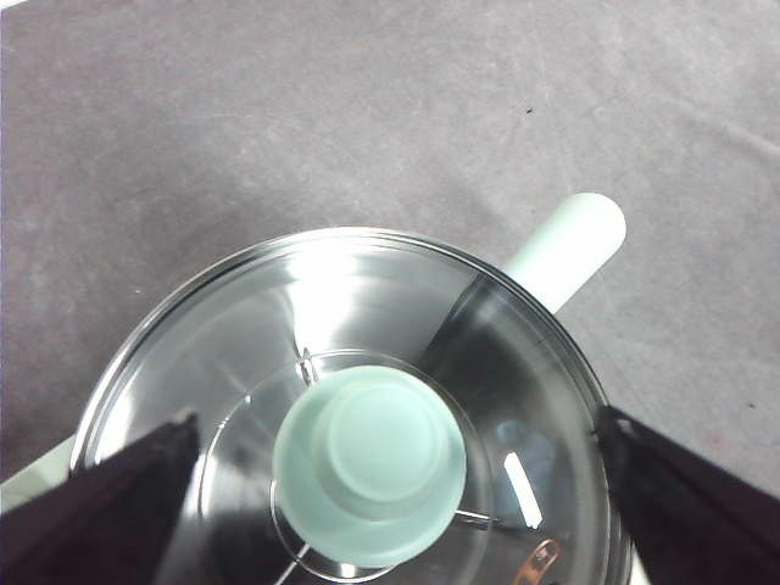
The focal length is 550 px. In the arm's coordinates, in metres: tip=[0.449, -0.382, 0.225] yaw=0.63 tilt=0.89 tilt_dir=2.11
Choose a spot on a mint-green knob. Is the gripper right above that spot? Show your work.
Mint-green knob: at (369, 463)
Going straight down, the gripper lands at: (403, 426)
Error right in the picture ≈ -0.007 m
Error up in the picture ≈ -0.008 m
Picture right, in the arm's axes = (cos(yaw), sin(yaw)) = (cos(0.63), sin(0.63)) = (0.808, 0.589)
Picture up, in the arm's axes = (-sin(yaw), cos(yaw)) = (-0.589, 0.808)
Move = error right * picture right + error up * picture up = -0.007 * (0.808, 0.589) + (-0.008) * (-0.589, 0.808) = (-0.001, -0.011) m
New position = tip + move = (0.449, -0.382) + (-0.001, -0.011) = (0.448, -0.393) m
Length of the move = sqrt((-0.001)^2 + (-0.011)^2) = 0.011 m
Lined up (within 0.02 m)? 0.011 < 0.02, so yes
